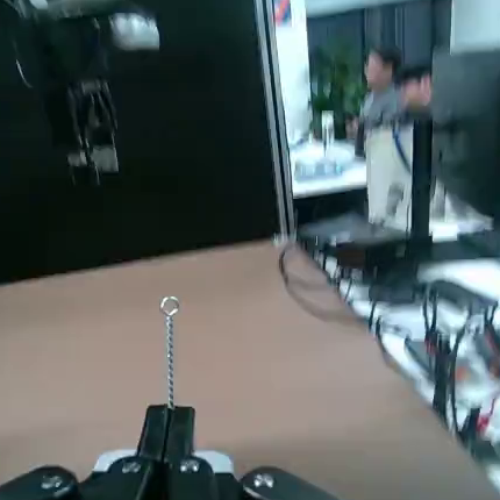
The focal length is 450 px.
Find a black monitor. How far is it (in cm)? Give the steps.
Position in the image: (473, 83)
Edge pixels: (471, 207), (477, 52)
Size in pixels = √((477 - 471)² + (207 - 52)²) = 155 px
Real size ≈ 30.3 cm
Distance from the camera = focal length · real size / size in pixels = 450 · 30.3 / 155 = 88.0 cm
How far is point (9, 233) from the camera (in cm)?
134.8
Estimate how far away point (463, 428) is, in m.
0.571
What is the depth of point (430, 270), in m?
1.018
